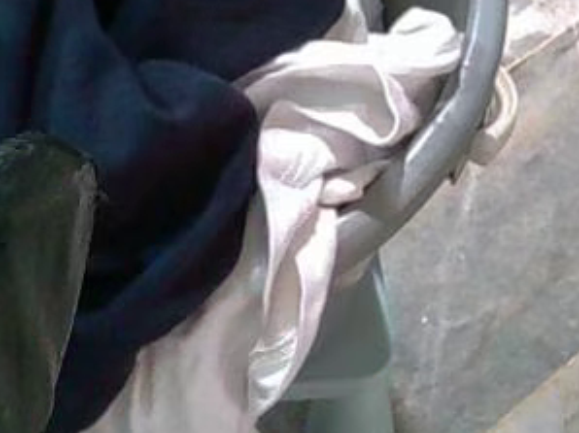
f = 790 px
### Could you check which is nearer to the camera, the white cloth located at (331,99) or the surface at (100,375)?
1) the white cloth located at (331,99)
2) the surface at (100,375)
2

### What's the camera's distance to the surface at (548,212)?
1) 57 cm
2) 89 cm
2

### Is it the case that the surface at (292,270) is closer to the camera than the surface at (8,107)?
1) No
2) Yes
1

### How far back from the lens is the surface at (408,134)?
1) 17 cm
2) 27 cm
2

### What's the distance between the white cloth located at (331,99) and the surface at (292,270)?
1) 6 cm
2) 17 cm
3) 4 cm
4) 10 cm
1

